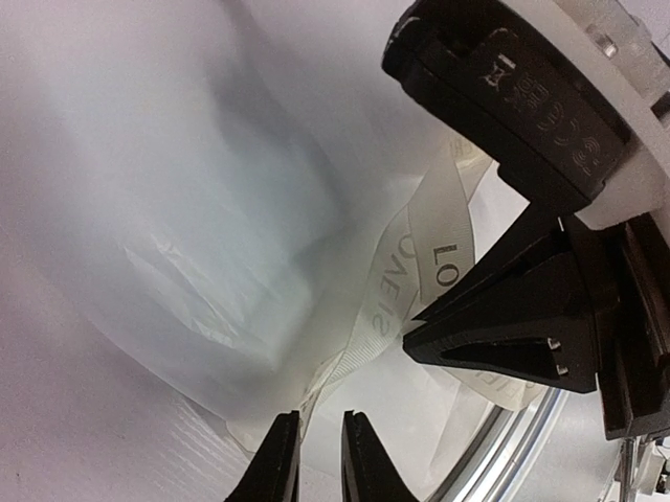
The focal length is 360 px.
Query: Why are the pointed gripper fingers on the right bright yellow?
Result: They aren't yellow; they're black.
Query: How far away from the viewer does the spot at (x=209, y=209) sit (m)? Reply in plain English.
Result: About 0.148 meters.
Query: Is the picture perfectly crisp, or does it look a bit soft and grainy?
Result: It looks a bit soft and grainy.
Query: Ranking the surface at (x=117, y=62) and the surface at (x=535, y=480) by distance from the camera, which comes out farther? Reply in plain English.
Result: The surface at (x=535, y=480), by depth.
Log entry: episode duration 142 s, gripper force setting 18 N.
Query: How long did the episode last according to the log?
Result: The episode lasted 142 s.
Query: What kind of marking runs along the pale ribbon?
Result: Printed capital letters
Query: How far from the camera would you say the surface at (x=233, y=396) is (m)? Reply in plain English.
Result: About 0.147 meters.
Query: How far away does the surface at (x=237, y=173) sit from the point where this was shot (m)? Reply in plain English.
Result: Somewhere near 0.155 meters.
